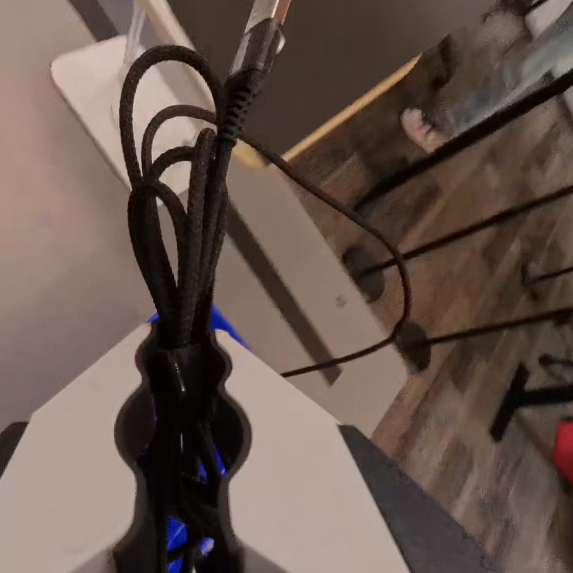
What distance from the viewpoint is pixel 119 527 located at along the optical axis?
6.2 cm

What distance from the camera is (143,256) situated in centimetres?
15.6

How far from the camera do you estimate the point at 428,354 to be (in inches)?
89.27

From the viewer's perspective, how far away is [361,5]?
58.8cm

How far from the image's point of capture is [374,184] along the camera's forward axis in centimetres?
244.8

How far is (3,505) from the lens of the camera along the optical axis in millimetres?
62

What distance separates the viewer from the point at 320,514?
0.238 feet

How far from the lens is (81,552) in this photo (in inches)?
2.26
